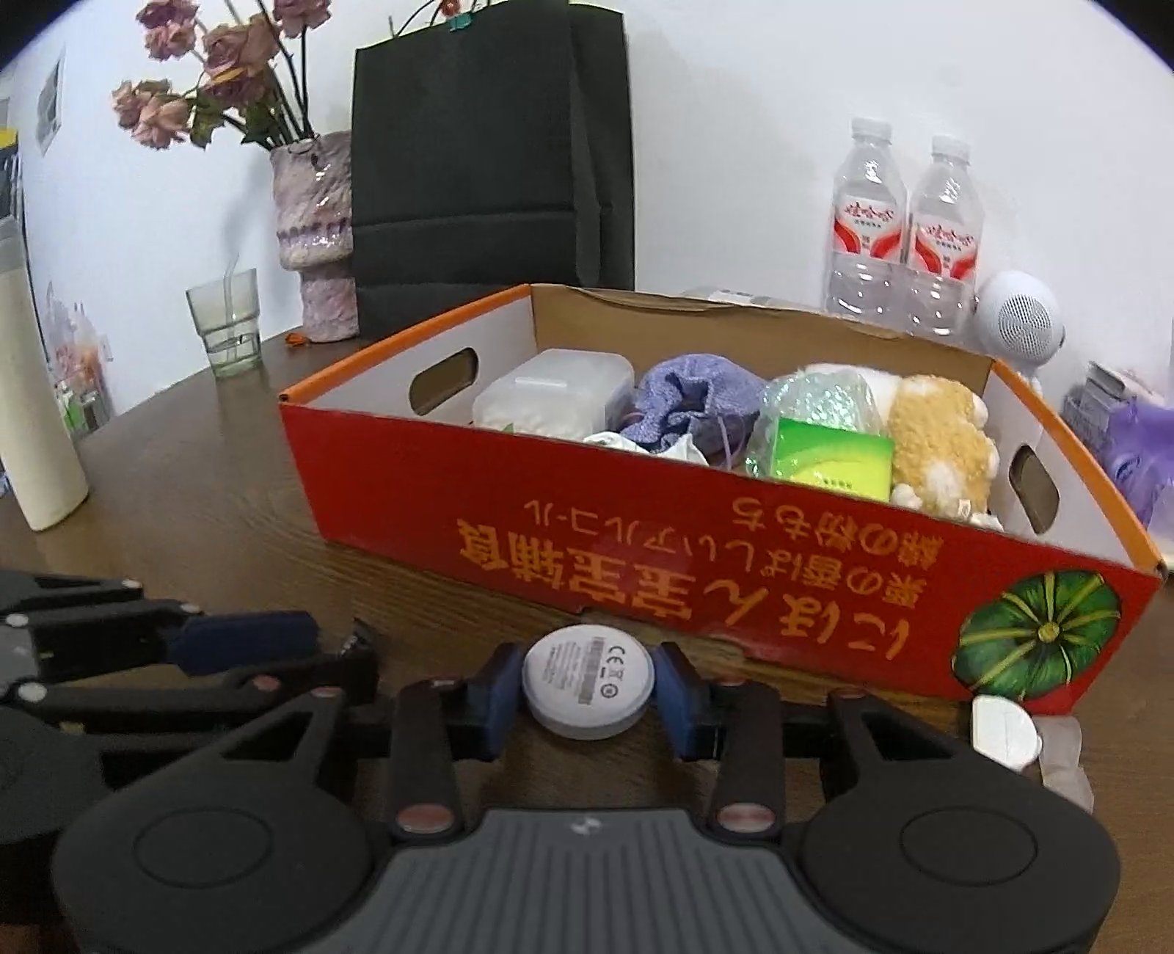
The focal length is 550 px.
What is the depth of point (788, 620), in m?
0.157
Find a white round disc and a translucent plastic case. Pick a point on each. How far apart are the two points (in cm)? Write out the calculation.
White round disc: at (589, 690), depth ~ 14.0 cm
Translucent plastic case: at (551, 397), depth ~ 26.5 cm
Offset across the image ~ 10.9 cm
Depth offset = 26.5 - 14.0 = 12.5 cm
Total distance = sqrt(offset across the image**2 + depth offset**2) = sqrt(10.9**2 + 12.5**2) = 16.6 cm
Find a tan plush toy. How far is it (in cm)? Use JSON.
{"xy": [940, 448], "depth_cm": 20.9}
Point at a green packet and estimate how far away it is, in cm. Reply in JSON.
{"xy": [833, 459], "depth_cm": 18.8}
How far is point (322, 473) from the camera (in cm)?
20.1
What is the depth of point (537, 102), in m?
0.315
